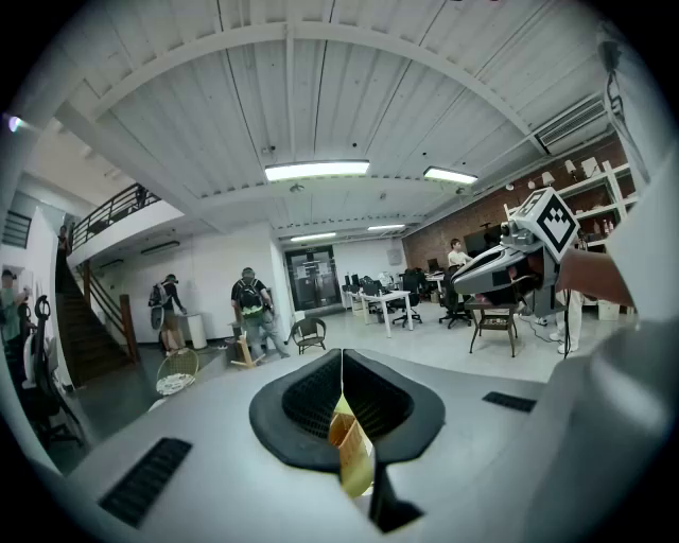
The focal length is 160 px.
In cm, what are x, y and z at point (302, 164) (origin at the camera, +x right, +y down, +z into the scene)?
(-39.7, -113.9, 151.9)

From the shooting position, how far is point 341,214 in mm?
4137

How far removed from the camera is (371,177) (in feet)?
8.610

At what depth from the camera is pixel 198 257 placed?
301.0cm

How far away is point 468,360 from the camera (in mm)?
1471

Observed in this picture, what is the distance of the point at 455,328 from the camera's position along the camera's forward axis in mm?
2403

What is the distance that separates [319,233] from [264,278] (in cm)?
182.9

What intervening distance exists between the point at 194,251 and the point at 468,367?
5.355 m

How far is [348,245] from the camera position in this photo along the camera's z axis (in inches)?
205.31

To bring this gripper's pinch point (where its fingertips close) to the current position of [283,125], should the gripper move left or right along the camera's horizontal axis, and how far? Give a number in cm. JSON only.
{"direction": "left", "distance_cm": 60.6}

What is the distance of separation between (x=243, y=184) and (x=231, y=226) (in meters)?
1.574

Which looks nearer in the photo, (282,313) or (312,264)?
(282,313)

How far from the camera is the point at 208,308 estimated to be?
2.952 metres

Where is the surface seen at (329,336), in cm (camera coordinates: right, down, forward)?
(-23.2, 148.1, 340.6)

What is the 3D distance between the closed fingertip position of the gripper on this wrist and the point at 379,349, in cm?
270.4

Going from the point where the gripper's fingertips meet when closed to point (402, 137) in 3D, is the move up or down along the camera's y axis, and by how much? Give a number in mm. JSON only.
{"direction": "up", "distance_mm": 1848}

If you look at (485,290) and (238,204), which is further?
(238,204)

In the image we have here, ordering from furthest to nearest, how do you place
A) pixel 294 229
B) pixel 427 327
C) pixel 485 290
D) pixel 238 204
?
pixel 294 229 → pixel 427 327 → pixel 238 204 → pixel 485 290

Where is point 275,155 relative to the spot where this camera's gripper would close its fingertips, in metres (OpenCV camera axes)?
(-0.836, -1.536, 1.606)

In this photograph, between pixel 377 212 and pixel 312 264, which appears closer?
pixel 377 212

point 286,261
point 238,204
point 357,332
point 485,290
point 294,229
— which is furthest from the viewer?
point 286,261

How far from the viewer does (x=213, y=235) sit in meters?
3.134

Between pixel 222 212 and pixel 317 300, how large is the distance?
3689mm

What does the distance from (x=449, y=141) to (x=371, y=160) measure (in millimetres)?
1253

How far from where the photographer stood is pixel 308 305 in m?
5.115

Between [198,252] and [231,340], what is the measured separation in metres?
2.160

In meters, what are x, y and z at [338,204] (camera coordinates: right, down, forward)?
(-0.020, -1.533, 3.532)
